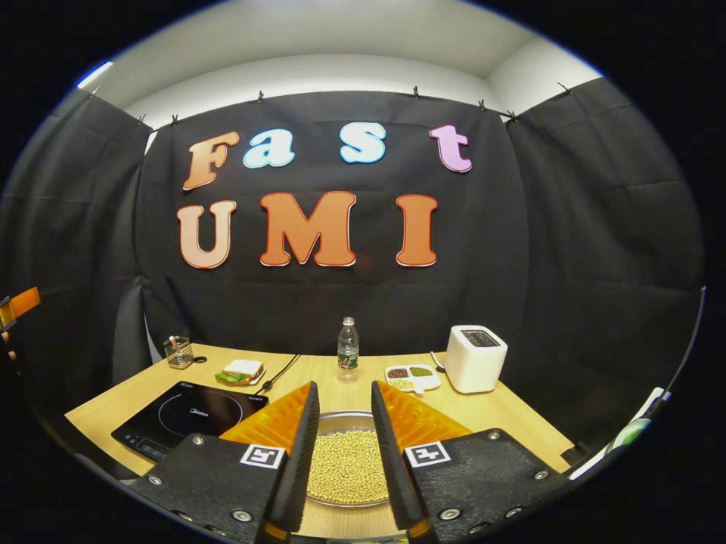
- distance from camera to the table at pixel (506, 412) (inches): 15.5
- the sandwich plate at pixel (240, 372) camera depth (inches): 21.0
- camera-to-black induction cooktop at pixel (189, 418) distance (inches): 11.6
